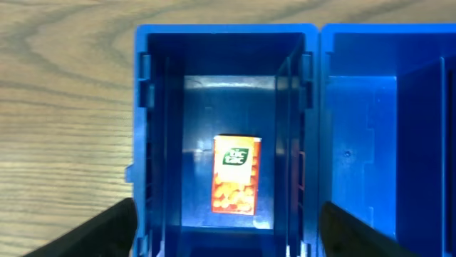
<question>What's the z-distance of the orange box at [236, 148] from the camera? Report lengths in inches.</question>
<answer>Its depth is about 6 in.</answer>
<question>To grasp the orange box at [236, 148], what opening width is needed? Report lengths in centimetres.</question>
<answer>Close to 3 cm.</answer>
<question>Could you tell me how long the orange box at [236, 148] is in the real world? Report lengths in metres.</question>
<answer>Probably 0.05 m.</answer>
